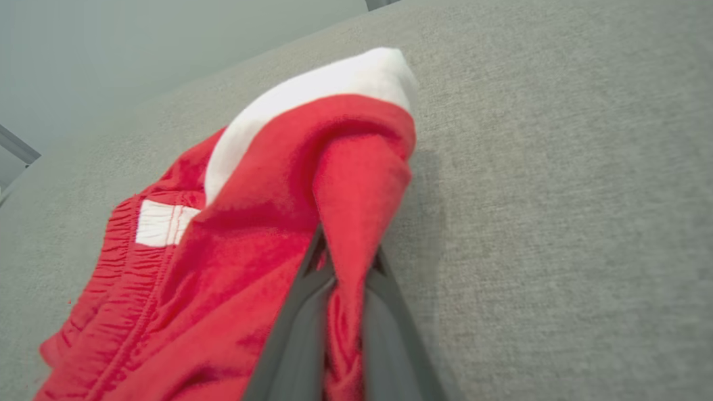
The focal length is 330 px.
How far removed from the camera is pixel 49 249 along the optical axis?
23.8cm

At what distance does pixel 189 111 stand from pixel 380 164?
276 millimetres

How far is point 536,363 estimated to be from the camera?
0.330 feet

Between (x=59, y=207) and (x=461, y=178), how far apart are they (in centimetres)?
34.1

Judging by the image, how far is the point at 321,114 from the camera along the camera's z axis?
93 millimetres

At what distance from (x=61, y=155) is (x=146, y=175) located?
0.819 feet

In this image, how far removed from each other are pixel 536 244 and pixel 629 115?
7.0 centimetres

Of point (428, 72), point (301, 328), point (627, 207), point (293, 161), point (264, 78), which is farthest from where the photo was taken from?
point (264, 78)

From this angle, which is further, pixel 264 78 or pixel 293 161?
pixel 264 78

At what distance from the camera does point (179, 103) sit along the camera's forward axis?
329 mm

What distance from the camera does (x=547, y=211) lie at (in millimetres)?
125

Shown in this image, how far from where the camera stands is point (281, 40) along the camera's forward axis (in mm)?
631

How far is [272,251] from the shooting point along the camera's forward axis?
0.370ft

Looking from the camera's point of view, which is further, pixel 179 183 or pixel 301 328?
pixel 179 183

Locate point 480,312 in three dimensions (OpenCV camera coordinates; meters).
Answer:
(0.041, 0.037, 0.113)

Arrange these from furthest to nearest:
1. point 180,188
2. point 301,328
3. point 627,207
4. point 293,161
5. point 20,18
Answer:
point 20,18
point 180,188
point 627,207
point 293,161
point 301,328

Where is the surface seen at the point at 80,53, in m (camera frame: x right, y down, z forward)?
(-0.575, -0.307, 0.638)

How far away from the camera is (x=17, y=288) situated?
0.739 feet

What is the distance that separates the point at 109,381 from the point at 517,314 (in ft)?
0.462

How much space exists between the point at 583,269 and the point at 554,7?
0.546ft

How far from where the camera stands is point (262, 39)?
629 millimetres

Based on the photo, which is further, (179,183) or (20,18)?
(20,18)

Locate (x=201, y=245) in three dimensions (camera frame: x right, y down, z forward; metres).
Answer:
(-0.057, 0.017, 0.119)
